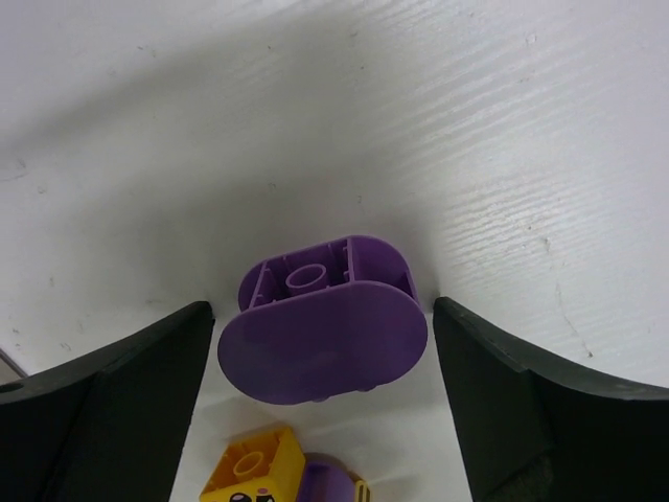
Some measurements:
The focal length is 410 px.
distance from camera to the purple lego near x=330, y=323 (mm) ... 114
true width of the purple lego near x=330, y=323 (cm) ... 6
